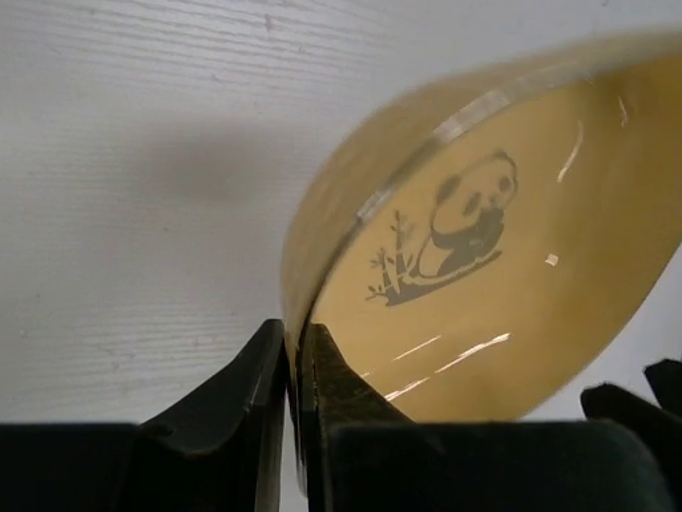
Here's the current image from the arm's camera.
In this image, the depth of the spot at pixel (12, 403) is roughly 0.231m.
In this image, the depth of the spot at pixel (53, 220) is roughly 0.221m.
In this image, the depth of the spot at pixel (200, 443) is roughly 0.065m.
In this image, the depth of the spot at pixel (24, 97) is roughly 0.204m.
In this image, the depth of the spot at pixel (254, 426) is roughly 0.077m.
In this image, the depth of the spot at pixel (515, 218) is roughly 0.179m.
